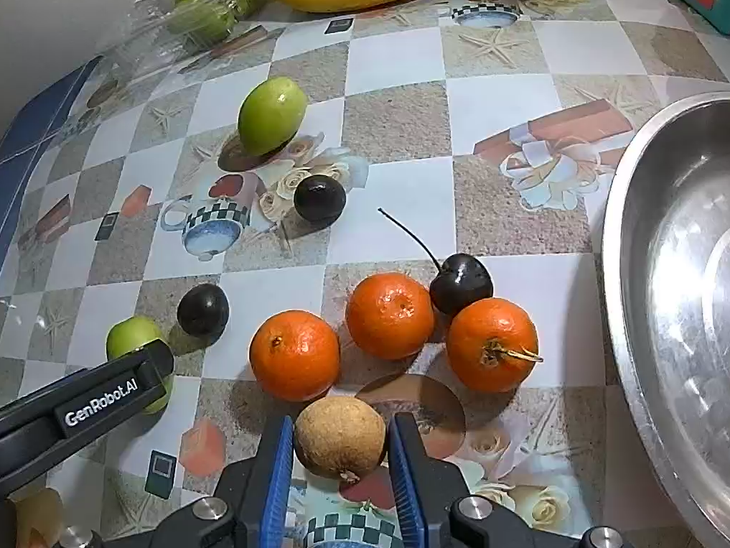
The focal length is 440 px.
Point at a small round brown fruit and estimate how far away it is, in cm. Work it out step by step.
Position in the image: (339, 437)
Edges: (338, 479), (341, 396)
Size in the image = √((341 - 338)² + (479 - 396)²) = 83 px
Real size ≈ 2.3 cm
Depth = focal length · real size / size in the image = 440 · 2.3 / 83 = 12.2 cm
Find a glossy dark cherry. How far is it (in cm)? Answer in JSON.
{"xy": [461, 283], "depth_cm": 17.9}
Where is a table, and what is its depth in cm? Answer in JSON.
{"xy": [489, 121], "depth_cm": 22.1}
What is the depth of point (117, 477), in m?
0.229
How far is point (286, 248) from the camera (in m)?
0.242
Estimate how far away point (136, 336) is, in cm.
22.0
